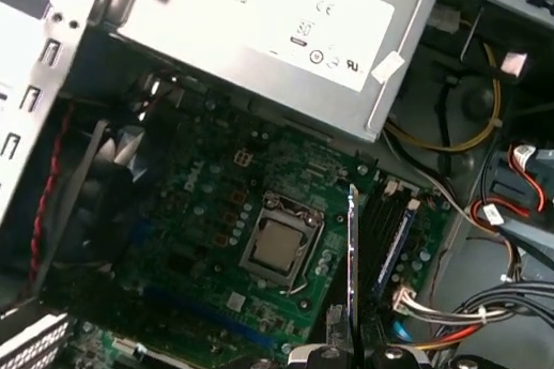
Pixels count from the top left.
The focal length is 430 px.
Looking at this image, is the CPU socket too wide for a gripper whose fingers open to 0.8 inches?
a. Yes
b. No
a. Yes
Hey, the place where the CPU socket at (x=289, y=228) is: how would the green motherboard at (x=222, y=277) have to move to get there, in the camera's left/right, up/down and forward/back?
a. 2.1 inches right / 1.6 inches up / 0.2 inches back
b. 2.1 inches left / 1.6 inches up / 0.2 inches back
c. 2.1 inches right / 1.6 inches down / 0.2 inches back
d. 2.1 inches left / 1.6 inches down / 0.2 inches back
a. 2.1 inches right / 1.6 inches up / 0.2 inches back
